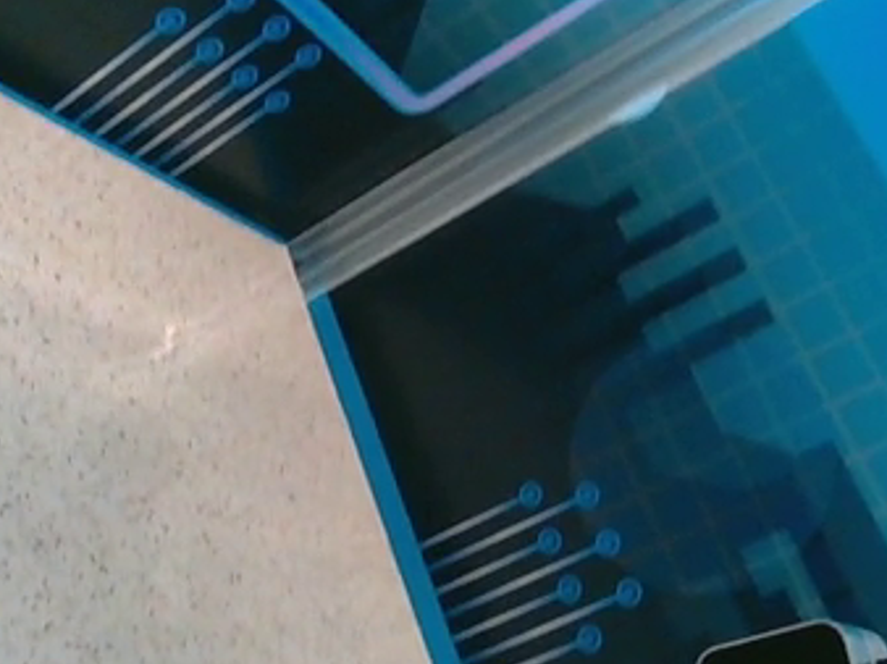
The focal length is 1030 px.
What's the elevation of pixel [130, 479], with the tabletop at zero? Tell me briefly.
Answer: Its height is 0.0 cm.
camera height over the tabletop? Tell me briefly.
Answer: The camera is at 29.8 cm.
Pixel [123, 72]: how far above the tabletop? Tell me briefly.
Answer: Its height is 3.8 cm.
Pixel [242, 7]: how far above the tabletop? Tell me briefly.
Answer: Its height is 11.9 cm.
